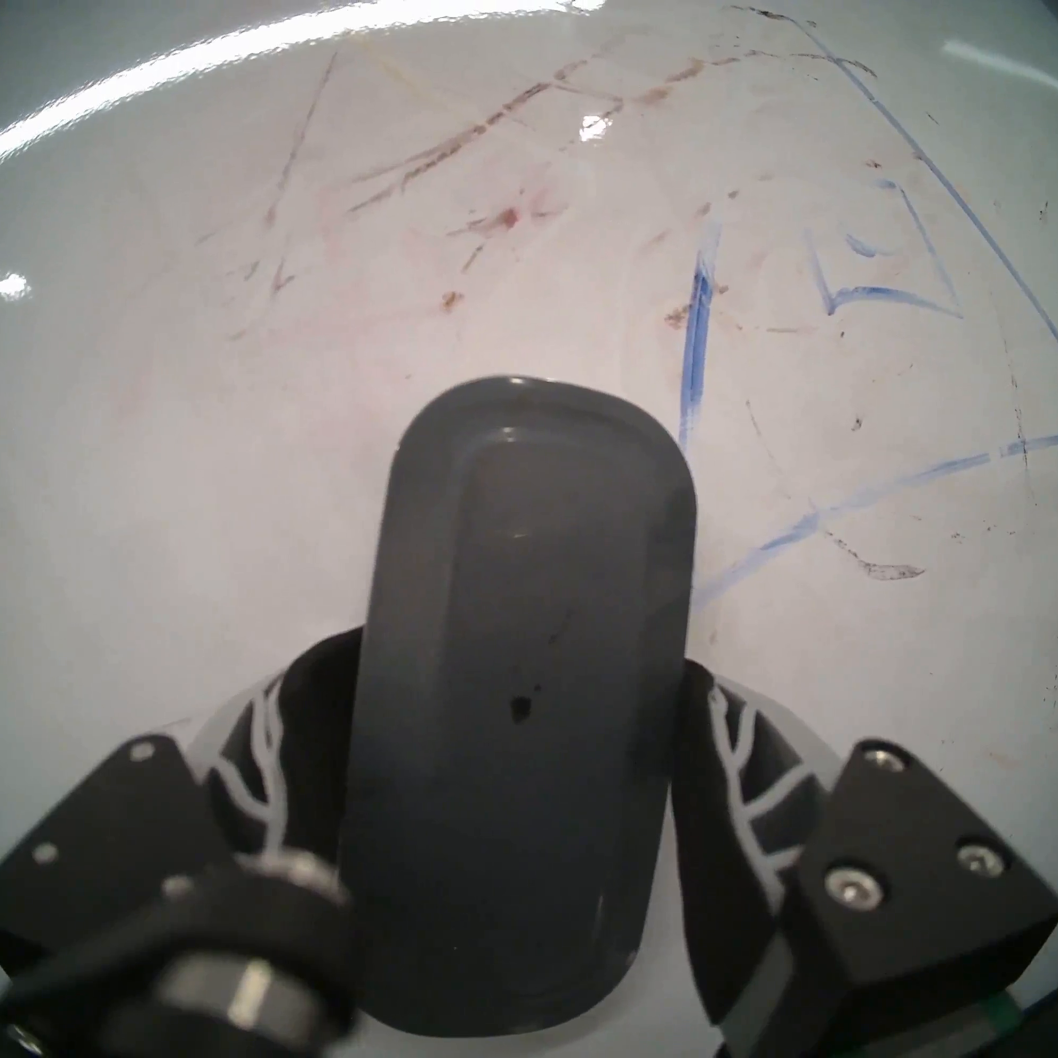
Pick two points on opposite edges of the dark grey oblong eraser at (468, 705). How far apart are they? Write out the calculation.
Actual size ≈ 5.9 cm
Edge pixels: (356, 692), (672, 730)
Size in pixels = √((672 − 356)² + (730 − 692)²) = 318 px
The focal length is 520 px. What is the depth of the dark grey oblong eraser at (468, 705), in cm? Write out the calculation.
Depth = focal length × actual size ÷ size in pixels = 520 × 5.9 ÷ 318 = 9.6 cm
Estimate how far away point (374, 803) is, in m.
0.083
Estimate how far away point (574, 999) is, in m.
0.086
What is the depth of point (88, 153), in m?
0.099
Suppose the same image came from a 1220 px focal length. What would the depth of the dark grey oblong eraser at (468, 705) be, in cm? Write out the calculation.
Depth = focal length × actual size ÷ size in pixels = 1220 × 5.9 ÷ 318 = 22.6 cm
